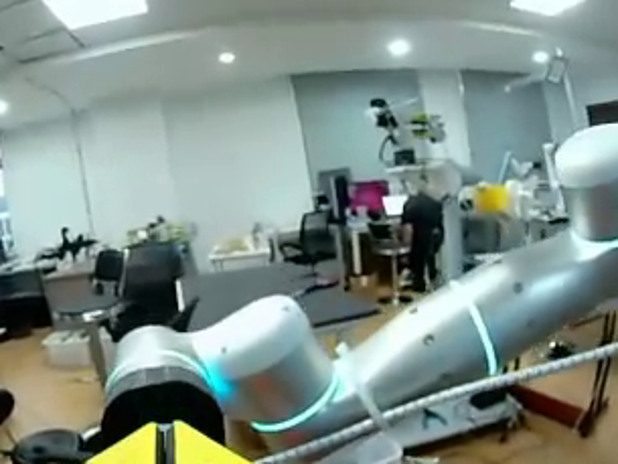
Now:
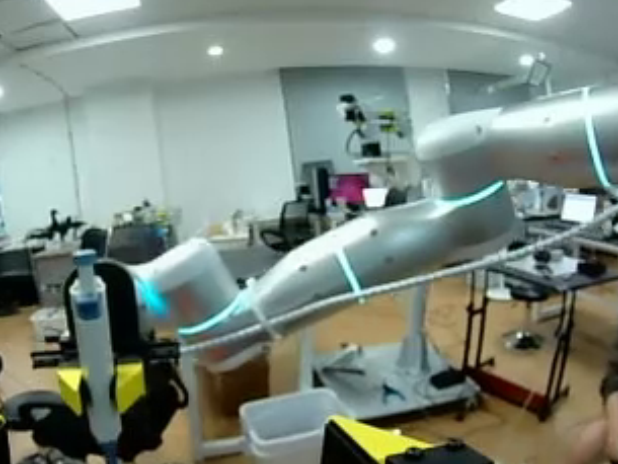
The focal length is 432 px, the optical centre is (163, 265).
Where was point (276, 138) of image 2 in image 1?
[290, 147]
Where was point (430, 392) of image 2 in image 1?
[471, 413]
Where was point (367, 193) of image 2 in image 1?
[387, 201]
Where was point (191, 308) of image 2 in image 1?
[277, 397]
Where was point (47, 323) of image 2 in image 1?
[61, 348]
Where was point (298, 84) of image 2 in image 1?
[311, 89]
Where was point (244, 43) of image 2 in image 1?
[255, 49]
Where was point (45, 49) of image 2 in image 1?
[50, 60]
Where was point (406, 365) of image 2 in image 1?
hidden
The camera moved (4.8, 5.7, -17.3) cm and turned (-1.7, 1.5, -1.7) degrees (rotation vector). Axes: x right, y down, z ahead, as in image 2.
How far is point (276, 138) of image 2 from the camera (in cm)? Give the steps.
Match in image 1: (290, 147)
Lens distortion: too large to triangulate
Depth: about 493.4 cm
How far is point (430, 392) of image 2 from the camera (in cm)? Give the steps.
Match in image 1: (471, 413)
Lens distortion: too large to triangulate
Depth: about 180.2 cm
